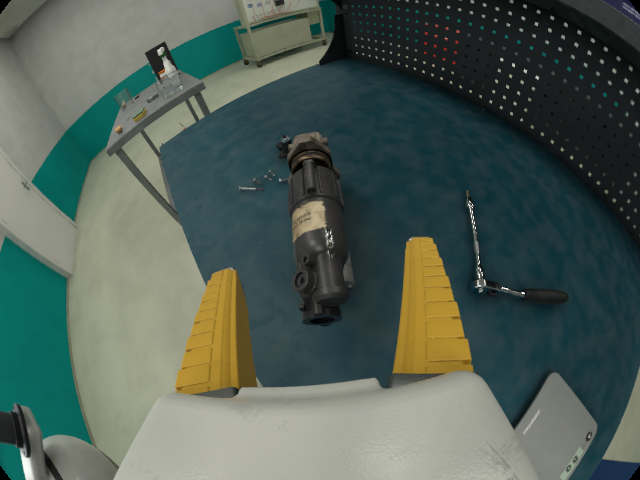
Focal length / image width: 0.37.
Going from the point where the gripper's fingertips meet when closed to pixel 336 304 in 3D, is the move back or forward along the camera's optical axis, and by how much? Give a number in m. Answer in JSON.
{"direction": "forward", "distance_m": 0.032}

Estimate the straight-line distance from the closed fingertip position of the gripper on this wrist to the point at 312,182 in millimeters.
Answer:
102

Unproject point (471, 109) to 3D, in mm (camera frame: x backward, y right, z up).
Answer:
(-537, 461, 397)

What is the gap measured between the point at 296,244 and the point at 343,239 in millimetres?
44

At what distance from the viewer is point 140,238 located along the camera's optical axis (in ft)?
5.172

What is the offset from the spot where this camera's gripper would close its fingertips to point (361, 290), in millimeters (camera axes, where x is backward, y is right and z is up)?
(-162, 58, -50)

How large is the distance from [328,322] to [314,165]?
6.59 inches

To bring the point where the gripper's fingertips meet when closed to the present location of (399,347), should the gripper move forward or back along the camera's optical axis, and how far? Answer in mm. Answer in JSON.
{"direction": "back", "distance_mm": 99}

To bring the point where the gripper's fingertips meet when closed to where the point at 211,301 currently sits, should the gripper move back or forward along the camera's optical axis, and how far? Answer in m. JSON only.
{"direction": "back", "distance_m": 0.052}

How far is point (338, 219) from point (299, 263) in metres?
0.057

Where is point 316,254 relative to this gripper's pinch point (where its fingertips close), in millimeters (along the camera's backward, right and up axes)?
(-38, -5, 9)

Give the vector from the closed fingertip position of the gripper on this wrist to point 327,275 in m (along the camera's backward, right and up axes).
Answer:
(-0.025, 0.005, -0.007)

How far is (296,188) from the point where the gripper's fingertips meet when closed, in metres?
0.118

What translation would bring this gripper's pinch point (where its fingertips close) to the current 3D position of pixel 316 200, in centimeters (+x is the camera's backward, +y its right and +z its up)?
(-6.5, -0.5, 6.1)

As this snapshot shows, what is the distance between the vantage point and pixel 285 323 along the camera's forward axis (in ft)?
1.048

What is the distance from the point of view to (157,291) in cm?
129.8

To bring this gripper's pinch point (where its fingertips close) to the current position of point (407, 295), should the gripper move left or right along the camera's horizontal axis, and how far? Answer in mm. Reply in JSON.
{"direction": "right", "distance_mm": 36}

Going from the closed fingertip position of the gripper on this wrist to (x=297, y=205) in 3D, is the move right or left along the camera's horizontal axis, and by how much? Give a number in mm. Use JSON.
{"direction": "left", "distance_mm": 25}

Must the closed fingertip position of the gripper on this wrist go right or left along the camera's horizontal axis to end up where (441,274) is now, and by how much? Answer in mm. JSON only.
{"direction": "right", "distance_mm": 55}

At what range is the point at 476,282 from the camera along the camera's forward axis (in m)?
0.278
